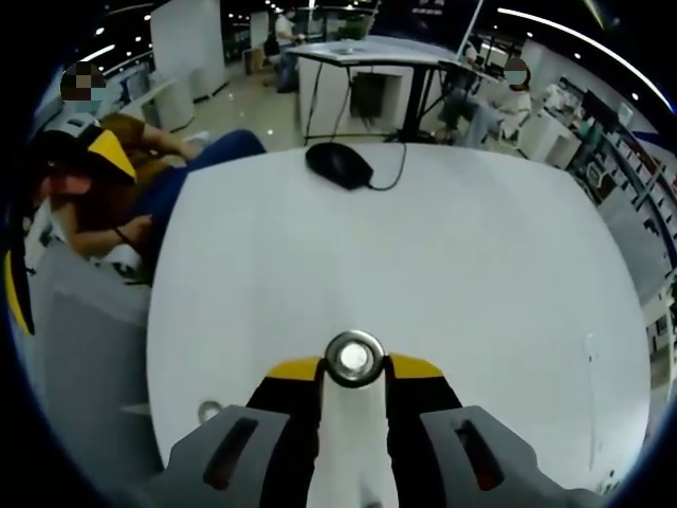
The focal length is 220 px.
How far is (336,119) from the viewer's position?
5.414ft

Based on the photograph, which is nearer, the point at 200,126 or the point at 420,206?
the point at 420,206

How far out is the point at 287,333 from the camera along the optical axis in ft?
0.632

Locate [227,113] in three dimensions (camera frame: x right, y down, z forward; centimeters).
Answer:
(-160.7, -195.9, 227.0)

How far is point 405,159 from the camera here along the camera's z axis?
35.0cm

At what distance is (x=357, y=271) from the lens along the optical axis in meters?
0.231

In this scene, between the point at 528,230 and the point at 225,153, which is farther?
the point at 225,153

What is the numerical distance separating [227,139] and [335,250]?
53.6 centimetres

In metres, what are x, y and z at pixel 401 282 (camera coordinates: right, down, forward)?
(0.057, 0.025, 0.227)

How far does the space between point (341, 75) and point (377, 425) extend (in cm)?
193.4

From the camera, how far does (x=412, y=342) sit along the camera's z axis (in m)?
0.193

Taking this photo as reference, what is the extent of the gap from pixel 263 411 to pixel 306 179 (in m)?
0.300

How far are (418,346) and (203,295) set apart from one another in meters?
0.226

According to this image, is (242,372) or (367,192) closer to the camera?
(242,372)

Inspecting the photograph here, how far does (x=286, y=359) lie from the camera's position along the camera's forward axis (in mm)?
180

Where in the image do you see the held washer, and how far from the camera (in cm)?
(353,357), 12.5 cm

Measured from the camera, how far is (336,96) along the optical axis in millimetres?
1471

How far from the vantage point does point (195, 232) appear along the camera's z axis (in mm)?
250
